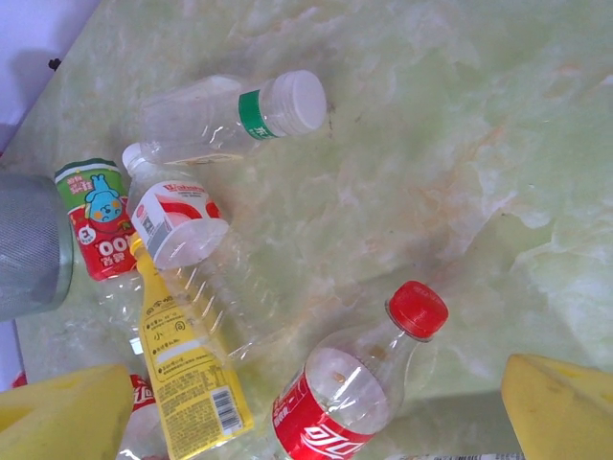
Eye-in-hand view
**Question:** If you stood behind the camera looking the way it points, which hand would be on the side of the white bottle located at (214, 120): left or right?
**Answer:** left

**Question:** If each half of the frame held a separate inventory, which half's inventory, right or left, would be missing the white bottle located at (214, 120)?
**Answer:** right

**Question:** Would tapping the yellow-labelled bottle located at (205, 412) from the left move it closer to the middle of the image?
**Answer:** yes

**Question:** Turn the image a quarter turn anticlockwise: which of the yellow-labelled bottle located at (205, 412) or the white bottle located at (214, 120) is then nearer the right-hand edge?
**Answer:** the yellow-labelled bottle

